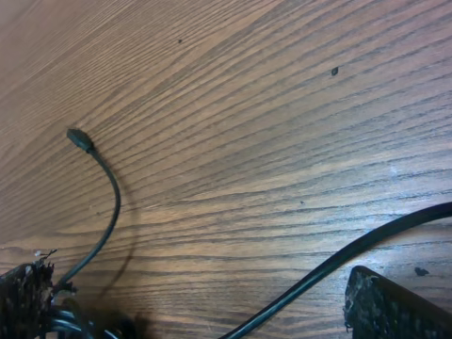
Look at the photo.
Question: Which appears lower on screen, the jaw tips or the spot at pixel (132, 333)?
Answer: In the image, the spot at pixel (132, 333) appears lower than the jaw tips.

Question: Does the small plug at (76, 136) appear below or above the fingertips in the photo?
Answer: The small plug at (76, 136) appears above the fingertips in the photo.

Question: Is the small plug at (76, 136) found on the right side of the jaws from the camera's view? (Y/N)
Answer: N

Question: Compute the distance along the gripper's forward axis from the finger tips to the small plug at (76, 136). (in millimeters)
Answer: It's 190mm.

